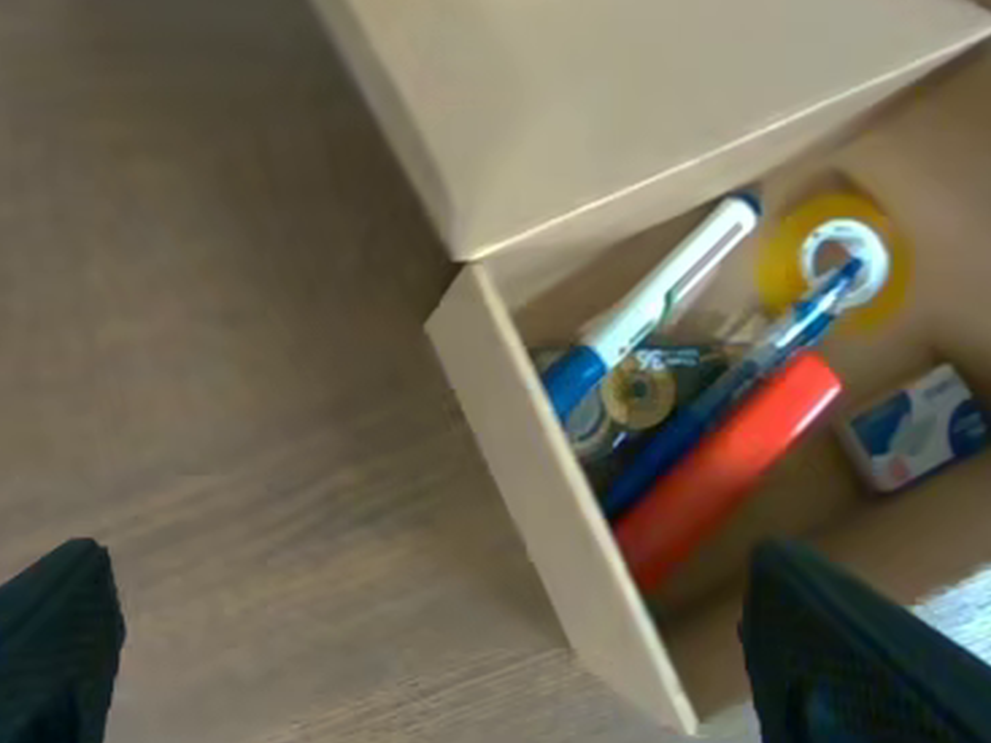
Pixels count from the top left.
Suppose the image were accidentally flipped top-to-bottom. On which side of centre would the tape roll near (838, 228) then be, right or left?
Right
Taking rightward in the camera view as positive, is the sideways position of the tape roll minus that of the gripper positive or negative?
Positive
